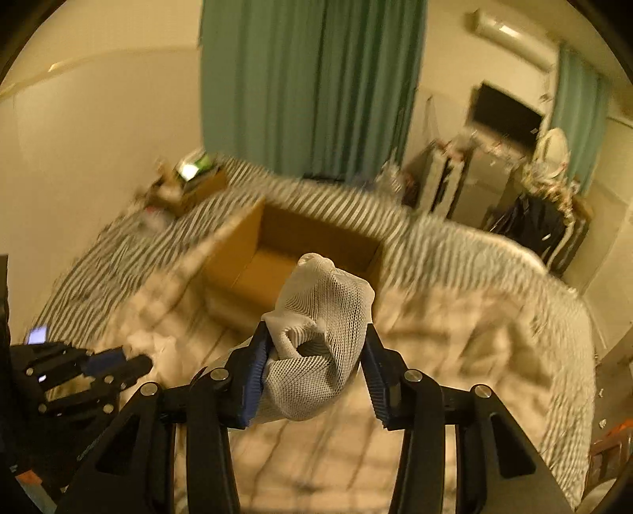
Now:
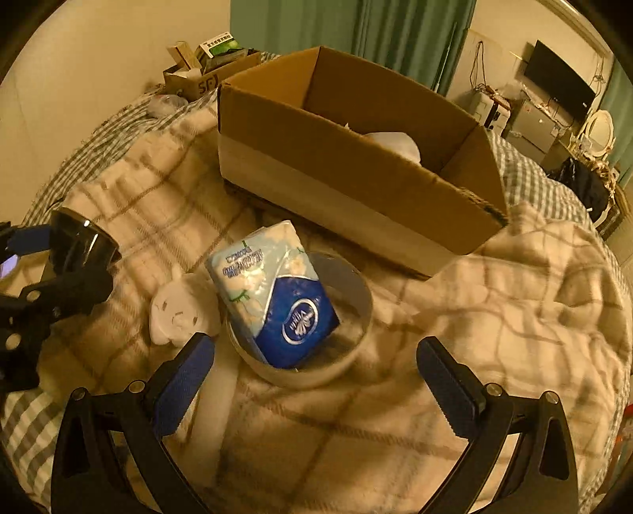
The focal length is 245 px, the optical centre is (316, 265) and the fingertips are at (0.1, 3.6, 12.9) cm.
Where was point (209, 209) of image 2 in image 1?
[205, 330]
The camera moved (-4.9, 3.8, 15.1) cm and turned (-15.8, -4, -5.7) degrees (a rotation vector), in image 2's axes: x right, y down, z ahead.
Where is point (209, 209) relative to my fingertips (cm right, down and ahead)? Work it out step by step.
In image 1: (205, 330)
Lens distortion: too large to triangulate
Depth by eye: about 20.4 cm
Right of the camera: about -9.7 cm
Down from the camera: about -5.1 cm
From the fingertips = (right, down, depth) - fingertips = (-9.7, -5.1, 20.4) - (0.1, 3.6, 12.9) = (-9.8, -8.7, 7.5) cm
Would the fingertips close on that exact spot? no
